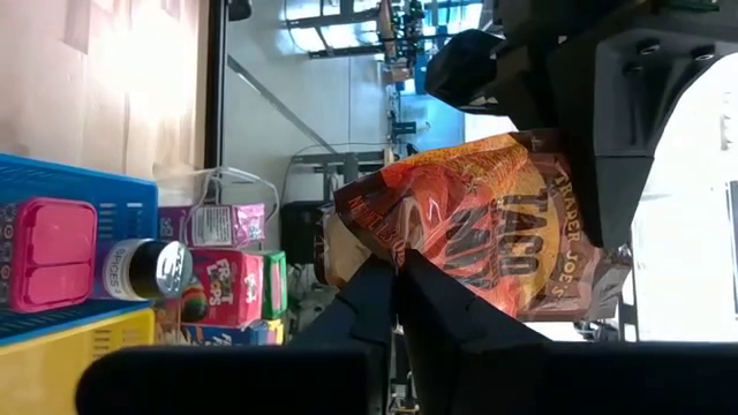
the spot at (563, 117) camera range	5.3 in
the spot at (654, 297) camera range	121.5 in
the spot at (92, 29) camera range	13.6 in
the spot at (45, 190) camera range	10.3 in
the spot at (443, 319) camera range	2.6 in
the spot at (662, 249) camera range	121.5 in
